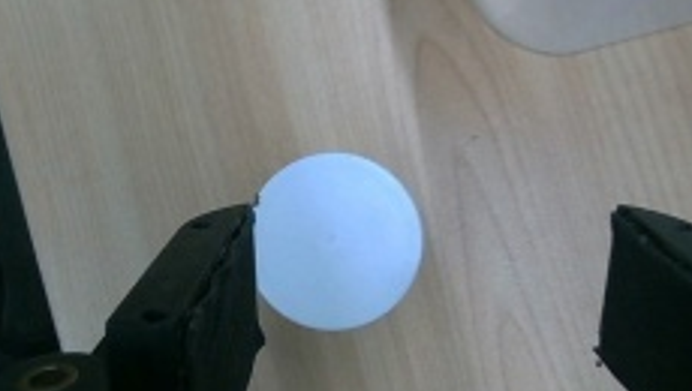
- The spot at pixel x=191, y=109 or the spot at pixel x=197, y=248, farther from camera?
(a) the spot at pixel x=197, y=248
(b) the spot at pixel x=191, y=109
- b
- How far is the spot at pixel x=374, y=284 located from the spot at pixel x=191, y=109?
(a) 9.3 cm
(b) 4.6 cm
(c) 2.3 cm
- a
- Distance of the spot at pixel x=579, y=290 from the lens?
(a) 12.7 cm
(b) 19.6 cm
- b
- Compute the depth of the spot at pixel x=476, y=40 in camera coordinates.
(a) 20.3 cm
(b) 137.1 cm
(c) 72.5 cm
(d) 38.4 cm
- a
